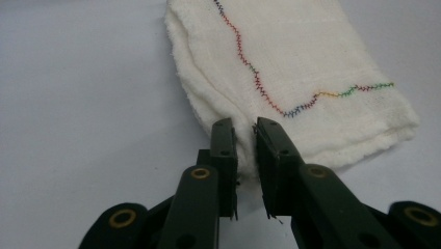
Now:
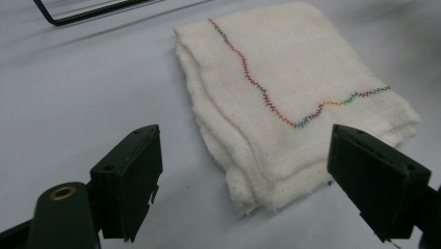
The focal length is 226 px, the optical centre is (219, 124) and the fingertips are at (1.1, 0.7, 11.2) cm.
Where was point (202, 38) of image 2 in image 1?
[195, 6]
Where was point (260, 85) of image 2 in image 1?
[253, 66]
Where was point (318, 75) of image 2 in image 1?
[318, 62]
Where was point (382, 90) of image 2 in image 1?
[384, 86]
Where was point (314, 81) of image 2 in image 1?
[313, 68]
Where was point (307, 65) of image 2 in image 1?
[307, 50]
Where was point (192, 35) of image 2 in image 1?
[185, 2]
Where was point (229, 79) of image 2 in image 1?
[220, 54]
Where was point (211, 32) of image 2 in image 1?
[206, 2]
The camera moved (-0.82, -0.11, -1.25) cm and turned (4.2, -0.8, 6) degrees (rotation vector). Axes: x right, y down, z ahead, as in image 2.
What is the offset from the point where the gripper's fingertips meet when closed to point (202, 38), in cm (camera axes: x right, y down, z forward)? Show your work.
Same point in image 1: (195, 6)
Lens distortion: small
With the camera's turn undone = (195, 6) rotated by (-4.2, 0.8, -6) degrees = (188, 29)
Shift in x = 188 - 202 = -14 px
Pixels from centre = 188 - 219 = -31 px
Depth = (focal length * move right - pixels from centre * move ahead) / shift = (226 * (-0.82) - (-31) * (-1.25)) / (-14) = (-185.32 - 38.75) / (-14) = -224.07 / (-14) = 16.0 cm
Right of the camera = (x - centre x) * depth / focal length = (202 - 219) * 16.0 / 226 = -1.2 cm
Down from the camera = (y - centre y) * depth / focal length = (38 - 124) * 16.0 / 226 = -6.1 cm
Offset = (right, down, depth) - fingertips = (-1.2, -6.1, 16.0) - (1.1, 0.7, 11.2) = (-2.3, -6.8, 4.8) cm
If I closed now, would that point be between the fingertips? no
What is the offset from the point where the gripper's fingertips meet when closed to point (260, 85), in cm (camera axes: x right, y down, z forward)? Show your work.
Same point in image 1: (253, 66)
Lens distortion: small
With the camera's turn undone = (253, 66) rotated by (-4.2, 0.8, -6) degrees = (250, 80)
Shift in x = 250 - 260 = -10 px
Pixels from centre = 250 - 219 = 31 px
Depth = (focal length * move right - pixels from centre * move ahead) / shift = (226 * (-0.82) - 31 * (-1.25)) / (-10) = (-185.32 - (-38.75)) / (-10) = -146.57 / (-10) = 14.7 cm
Right of the camera = (x - centre x) * depth / focal length = (260 - 219) * 14.7 / 226 = 2.7 cm
Down from the camera = (y - centre y) * depth / focal length = (85 - 124) * 14.7 / 226 = -2.5 cm
Offset = (right, down, depth) - fingertips = (2.7, -2.5, 14.7) - (1.1, 0.7, 11.2) = (1.6, -3.2, 3.5) cm
If I closed now, would that point be between the fingertips? no
